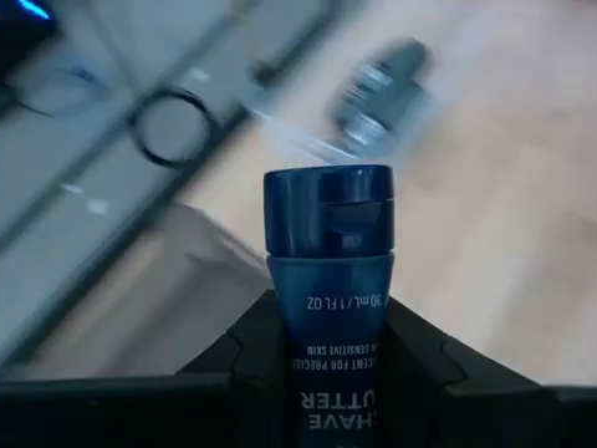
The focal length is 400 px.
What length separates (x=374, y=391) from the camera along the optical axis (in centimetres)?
8.0

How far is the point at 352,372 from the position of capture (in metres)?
0.08

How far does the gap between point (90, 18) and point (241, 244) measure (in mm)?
2167

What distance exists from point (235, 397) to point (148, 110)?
1825mm

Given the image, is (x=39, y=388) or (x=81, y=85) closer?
(x=39, y=388)

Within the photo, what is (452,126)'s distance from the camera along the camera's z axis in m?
0.41

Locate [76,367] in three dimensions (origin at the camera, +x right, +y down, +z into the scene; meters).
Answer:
(-0.196, 0.127, 0.346)

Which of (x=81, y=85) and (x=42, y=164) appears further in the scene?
(x=81, y=85)

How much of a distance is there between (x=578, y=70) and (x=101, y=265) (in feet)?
1.73

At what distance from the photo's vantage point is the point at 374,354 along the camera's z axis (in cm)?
7.9

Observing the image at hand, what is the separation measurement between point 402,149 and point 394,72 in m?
0.08

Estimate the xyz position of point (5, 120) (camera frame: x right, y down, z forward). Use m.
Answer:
(-1.341, -0.476, 1.791)

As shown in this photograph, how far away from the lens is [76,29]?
196.9 centimetres

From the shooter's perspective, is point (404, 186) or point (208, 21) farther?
point (208, 21)

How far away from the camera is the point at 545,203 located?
1.180 feet

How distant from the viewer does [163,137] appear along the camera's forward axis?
159.0cm

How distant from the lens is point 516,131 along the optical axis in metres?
0.40
